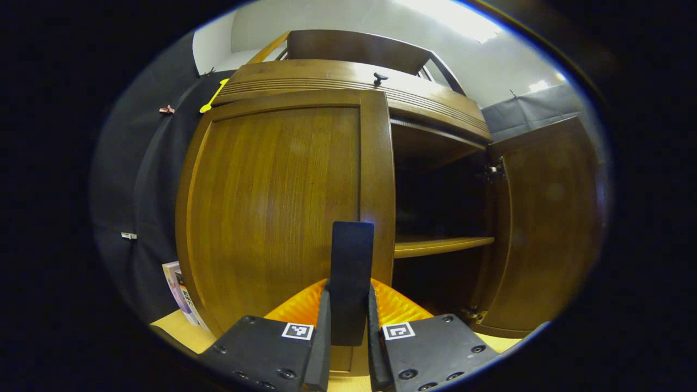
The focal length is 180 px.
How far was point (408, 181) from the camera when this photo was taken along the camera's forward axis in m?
0.598

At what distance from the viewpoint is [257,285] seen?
151 mm

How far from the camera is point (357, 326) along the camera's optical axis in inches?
3.90

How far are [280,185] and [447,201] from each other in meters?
0.437

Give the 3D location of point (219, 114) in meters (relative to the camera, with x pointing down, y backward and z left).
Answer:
(-0.139, -0.176, 0.186)

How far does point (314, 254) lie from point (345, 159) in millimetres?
109

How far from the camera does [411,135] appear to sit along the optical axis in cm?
28.3

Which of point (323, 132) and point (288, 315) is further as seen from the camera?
point (323, 132)

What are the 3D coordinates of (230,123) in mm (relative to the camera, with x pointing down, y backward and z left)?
(-115, -177, 159)

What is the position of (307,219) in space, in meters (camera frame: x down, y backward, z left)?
(0.023, -0.160, 0.037)

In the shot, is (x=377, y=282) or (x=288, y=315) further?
(x=377, y=282)

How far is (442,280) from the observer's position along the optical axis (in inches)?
15.17

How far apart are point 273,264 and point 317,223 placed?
68 mm

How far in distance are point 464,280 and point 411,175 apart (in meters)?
0.436

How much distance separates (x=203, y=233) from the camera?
0.521ft

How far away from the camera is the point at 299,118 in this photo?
0.176 m

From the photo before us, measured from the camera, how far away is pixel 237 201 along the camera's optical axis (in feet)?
0.538

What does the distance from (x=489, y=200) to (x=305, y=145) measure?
0.366 m

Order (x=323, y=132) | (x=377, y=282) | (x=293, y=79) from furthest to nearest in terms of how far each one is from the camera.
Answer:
(x=293, y=79) > (x=323, y=132) > (x=377, y=282)

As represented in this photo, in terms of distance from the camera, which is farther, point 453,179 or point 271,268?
point 453,179

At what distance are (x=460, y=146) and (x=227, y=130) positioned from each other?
16.33 inches

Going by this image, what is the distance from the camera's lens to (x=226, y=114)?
17.6 cm

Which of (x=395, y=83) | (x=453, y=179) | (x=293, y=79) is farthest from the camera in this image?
(x=453, y=179)
